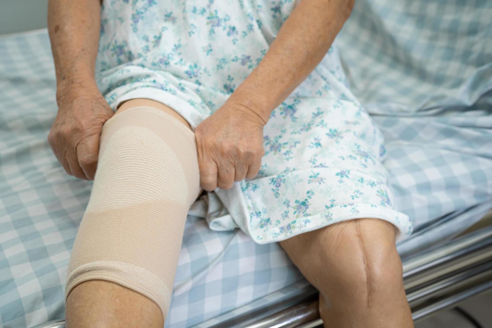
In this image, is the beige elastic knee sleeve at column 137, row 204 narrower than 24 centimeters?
Yes.

